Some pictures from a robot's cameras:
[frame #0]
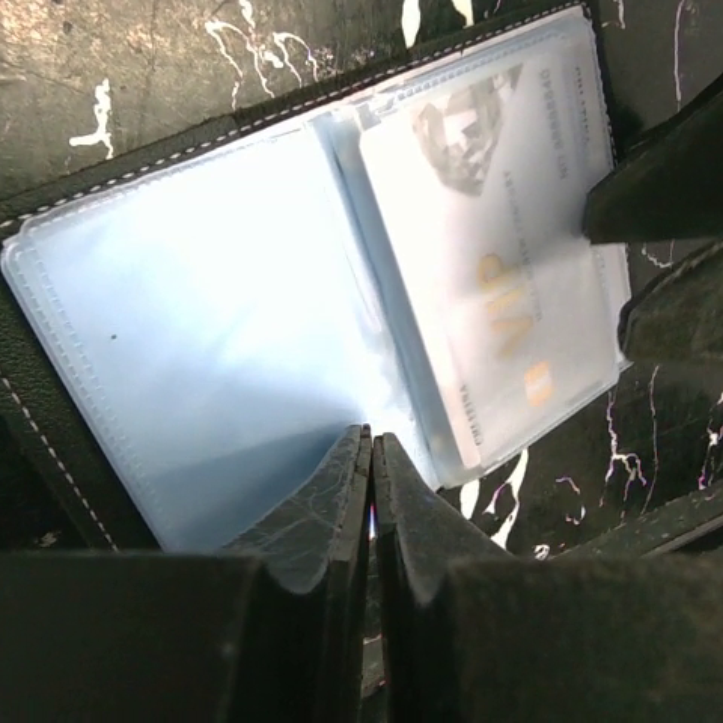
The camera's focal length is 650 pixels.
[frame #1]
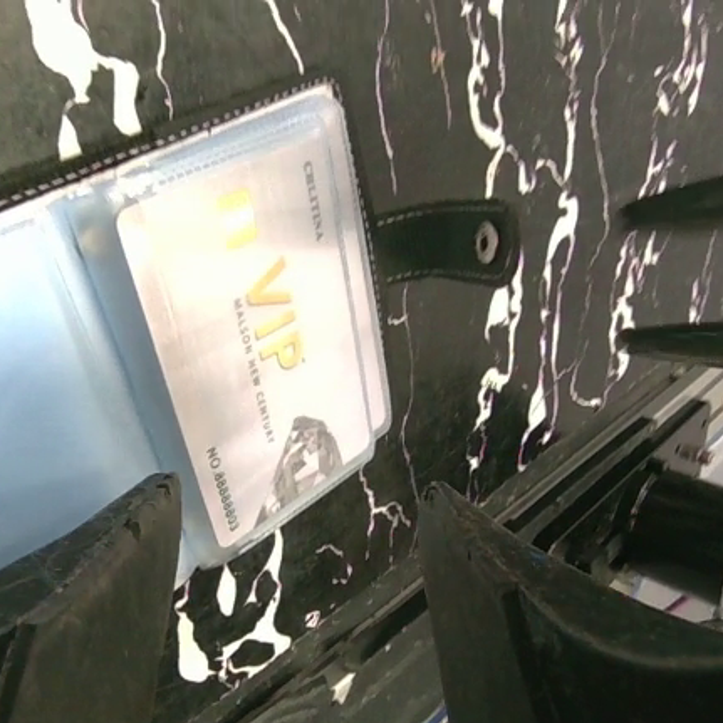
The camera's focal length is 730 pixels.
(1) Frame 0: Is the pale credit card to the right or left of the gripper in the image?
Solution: Right.
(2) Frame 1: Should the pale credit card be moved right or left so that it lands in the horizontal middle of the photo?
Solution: Right.
